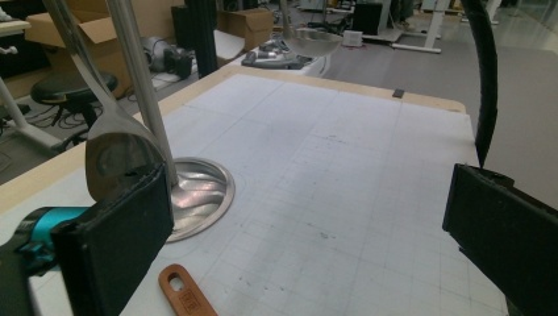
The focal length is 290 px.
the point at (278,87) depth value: 24.5 in
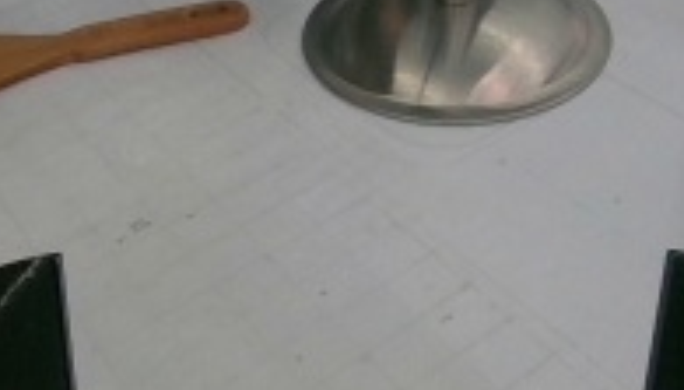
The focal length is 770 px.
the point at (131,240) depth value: 11.7 in
